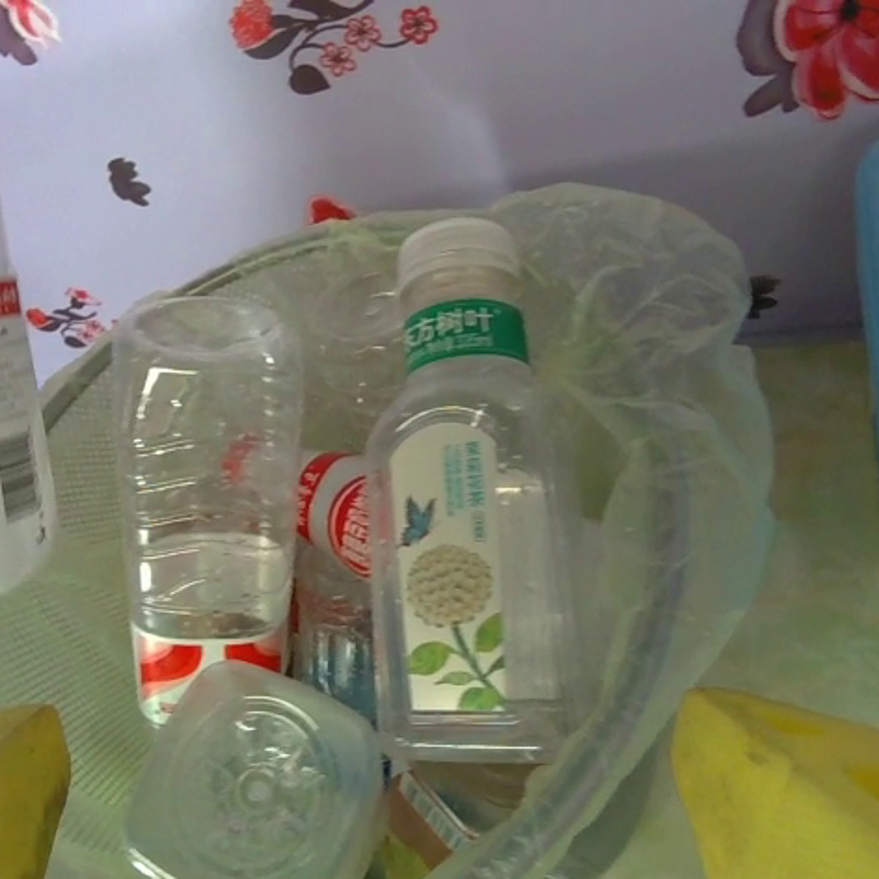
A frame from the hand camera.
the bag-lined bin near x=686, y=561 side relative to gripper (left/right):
right
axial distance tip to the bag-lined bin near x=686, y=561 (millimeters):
83
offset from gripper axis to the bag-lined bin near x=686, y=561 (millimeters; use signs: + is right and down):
[81, 29]
